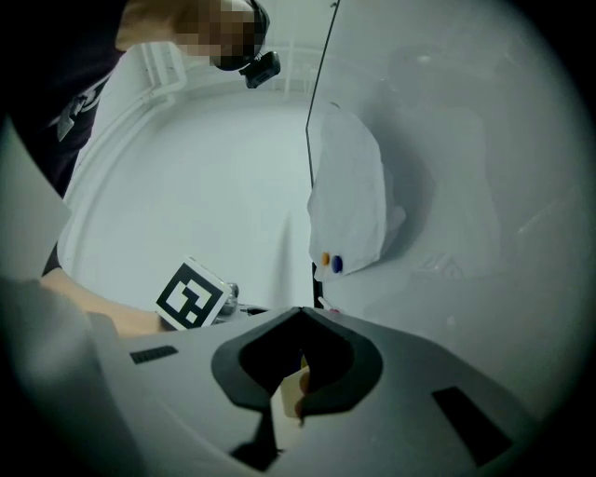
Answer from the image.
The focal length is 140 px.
the depth at the spot at pixel <407, 217>? Report lengths in mm. Format: JSON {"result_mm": 103}
Which is farther away in this picture, the spot at pixel <359, 211> or the spot at pixel <240, 129>? Format: JSON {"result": "spot at pixel <240, 129>"}
From this vantage point, how far off is the spot at pixel <384, 235>? Report lengths in mm. Format: JSON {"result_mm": 97}
Of the spot at pixel <182, 171> and the spot at pixel <351, 166>, which is a longer way from the camera? Format: JSON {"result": "spot at pixel <182, 171>"}
